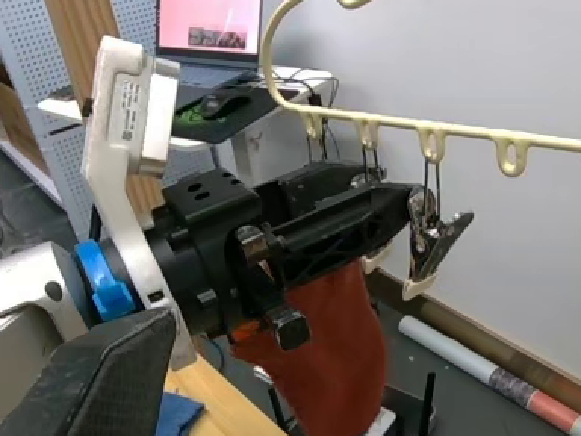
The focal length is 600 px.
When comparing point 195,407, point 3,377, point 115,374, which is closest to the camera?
point 115,374

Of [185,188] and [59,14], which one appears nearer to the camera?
[185,188]

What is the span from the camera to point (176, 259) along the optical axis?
20.8 centimetres

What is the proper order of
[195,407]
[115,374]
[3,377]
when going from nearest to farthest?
[115,374]
[3,377]
[195,407]

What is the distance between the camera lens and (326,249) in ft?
0.751

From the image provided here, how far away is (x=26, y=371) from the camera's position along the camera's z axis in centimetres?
19.4

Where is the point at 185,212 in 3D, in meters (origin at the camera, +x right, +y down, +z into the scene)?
(-0.036, -0.001, 0.209)

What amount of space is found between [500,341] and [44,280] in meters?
1.231

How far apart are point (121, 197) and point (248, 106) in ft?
3.216

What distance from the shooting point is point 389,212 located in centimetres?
24.0

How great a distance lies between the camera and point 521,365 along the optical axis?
122.7 cm

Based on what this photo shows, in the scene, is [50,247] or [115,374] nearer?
[115,374]

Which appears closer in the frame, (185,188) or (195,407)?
(185,188)

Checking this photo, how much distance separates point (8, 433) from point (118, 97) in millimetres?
144

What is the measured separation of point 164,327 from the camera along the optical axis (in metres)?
0.100

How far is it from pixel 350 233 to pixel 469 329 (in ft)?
3.917

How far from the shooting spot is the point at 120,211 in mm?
198

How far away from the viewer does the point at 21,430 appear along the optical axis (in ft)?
0.216

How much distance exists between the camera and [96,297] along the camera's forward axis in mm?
200

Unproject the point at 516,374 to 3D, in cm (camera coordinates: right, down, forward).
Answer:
(49.2, 34.1, 123.6)

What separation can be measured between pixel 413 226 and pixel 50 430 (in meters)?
0.196

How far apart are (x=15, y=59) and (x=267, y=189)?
157.1 centimetres

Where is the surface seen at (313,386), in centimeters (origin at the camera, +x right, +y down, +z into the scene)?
(1.2, 8.7, 30.1)
